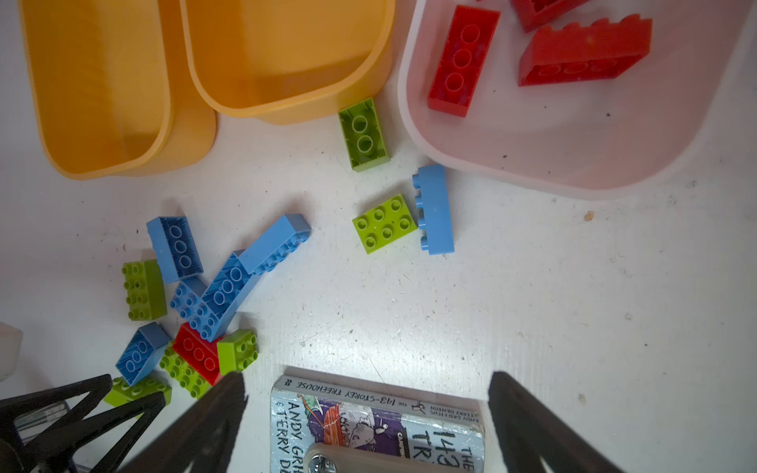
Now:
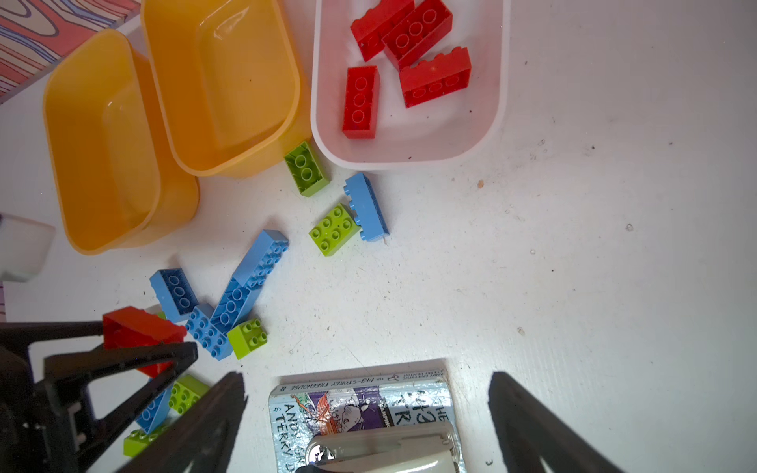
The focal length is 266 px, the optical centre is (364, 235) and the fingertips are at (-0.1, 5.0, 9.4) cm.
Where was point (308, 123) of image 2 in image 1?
[390, 77]
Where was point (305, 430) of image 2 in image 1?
[308, 433]
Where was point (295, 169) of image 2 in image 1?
[350, 133]
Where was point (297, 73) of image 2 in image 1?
[392, 2]
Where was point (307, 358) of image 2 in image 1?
[320, 356]
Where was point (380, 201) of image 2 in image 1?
[452, 203]
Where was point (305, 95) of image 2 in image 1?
[397, 37]
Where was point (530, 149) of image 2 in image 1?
[673, 190]
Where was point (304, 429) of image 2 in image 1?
[306, 431]
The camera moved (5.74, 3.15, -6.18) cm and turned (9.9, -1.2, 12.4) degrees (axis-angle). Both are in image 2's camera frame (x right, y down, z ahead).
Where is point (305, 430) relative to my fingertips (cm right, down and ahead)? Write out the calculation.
In image 1: (308, 433)
Lens distortion: small
Corrected for the turn = (308, 433) rotated by (-9.9, 1.2, -12.4) degrees = (361, 524)
Parallax in y = 524 - 430 = 94 px
Pixels from centre = 524 - 235 = 289 px
Depth = (focal length × move down - pixels from centre × move ahead) / parallax = (266 × 3.15 - 289 × (-6.18)) / 94 = (837.9 - (-1786.02)) / 94 = 2623.92 / 94 = 27.9 cm
Right of the camera ≈ -6.1 cm
Down from the camera ≈ 19.2 cm
Offset = (right, down, depth) - fingertips = (-6.1, 19.2, 27.9) - (-0.1, 5.0, 9.4) = (-6.0, 14.2, 18.5) cm
Between the fingers? no
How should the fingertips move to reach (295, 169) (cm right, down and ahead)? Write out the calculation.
In image 1: (350, 133)
Lens distortion: small
Corrected for the turn = (350, 133) rotated by (-9.9, 1.2, -12.4) degrees = (340, 187)
Parallax in x = 340 - 295 = 45 px
Pixels from centre = 340 - 364 = -24 px
Depth = (focal length × move right - pixels from centre × move ahead) / parallax = (266 × 5.74 - (-24) × (-6.18)) / 45 = (1526.84 - 148.32) / 45 = 1378.52 / 45 = 30.6 cm
Right of the camera ≈ -7.9 cm
Down from the camera ≈ -7.1 cm
Offset = (right, down, depth) - fingertips = (-7.9, -7.1, 30.6) - (-0.1, 5.0, 9.4) = (-7.8, -12.1, 21.2) cm
Between the fingers? no
